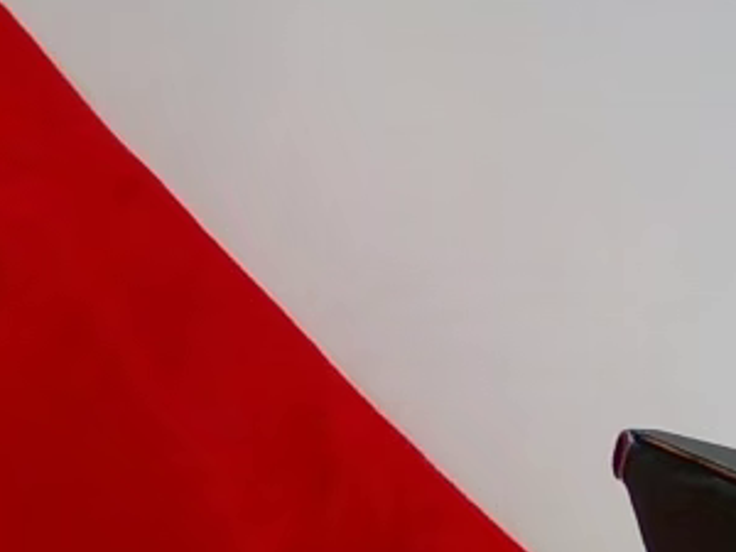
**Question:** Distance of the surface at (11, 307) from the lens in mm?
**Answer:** 194

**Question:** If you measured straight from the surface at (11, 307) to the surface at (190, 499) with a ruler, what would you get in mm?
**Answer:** 63

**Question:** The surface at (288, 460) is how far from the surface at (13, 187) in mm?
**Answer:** 106

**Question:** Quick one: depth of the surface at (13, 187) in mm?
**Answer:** 226

